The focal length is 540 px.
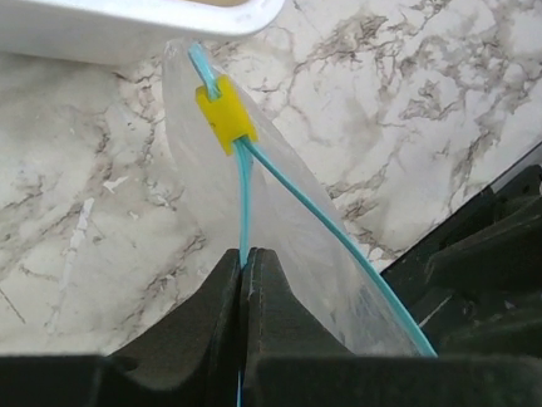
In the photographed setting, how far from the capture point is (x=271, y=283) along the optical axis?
0.114m

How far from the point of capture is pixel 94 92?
14.65 inches

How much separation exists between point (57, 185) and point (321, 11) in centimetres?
28.1

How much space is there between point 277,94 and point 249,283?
1.170 feet

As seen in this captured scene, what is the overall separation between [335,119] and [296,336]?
1.356 feet

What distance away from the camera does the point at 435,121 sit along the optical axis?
0.557 meters

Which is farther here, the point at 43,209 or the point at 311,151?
the point at 311,151

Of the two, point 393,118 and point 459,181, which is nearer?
point 393,118

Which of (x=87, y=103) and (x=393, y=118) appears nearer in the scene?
(x=87, y=103)

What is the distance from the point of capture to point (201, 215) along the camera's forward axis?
406 millimetres

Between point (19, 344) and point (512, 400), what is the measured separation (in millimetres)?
352

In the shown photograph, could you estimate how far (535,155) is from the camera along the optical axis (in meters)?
0.641

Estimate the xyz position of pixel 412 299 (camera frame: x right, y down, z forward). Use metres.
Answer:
(0.133, 0.090, 0.514)

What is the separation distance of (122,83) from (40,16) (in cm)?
12.6

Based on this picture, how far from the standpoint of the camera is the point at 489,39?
622 millimetres

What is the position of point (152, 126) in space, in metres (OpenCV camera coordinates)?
(-0.086, -0.056, 0.392)

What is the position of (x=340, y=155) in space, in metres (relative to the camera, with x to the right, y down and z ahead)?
(0.062, -0.043, 0.484)

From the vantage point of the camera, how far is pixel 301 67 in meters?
0.471

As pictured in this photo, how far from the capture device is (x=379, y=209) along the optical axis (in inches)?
19.80

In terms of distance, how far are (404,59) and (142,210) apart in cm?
31.3

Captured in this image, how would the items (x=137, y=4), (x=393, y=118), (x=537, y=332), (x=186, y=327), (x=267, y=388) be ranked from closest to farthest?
(x=267, y=388) → (x=186, y=327) → (x=537, y=332) → (x=137, y=4) → (x=393, y=118)

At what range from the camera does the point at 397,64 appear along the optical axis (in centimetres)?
53.4

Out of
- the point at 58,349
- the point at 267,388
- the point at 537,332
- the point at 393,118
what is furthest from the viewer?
the point at 393,118
